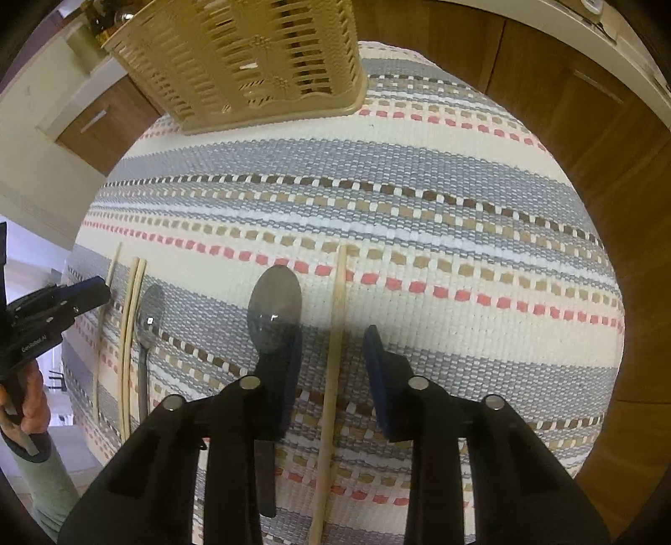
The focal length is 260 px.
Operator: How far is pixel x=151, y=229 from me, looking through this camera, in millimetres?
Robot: 180 millimetres
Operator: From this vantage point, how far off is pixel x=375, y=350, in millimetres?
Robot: 100 millimetres
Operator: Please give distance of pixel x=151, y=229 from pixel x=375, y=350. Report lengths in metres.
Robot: 0.203 metres
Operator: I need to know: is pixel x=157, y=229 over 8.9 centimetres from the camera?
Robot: Yes
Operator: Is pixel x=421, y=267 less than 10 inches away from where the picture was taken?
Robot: Yes
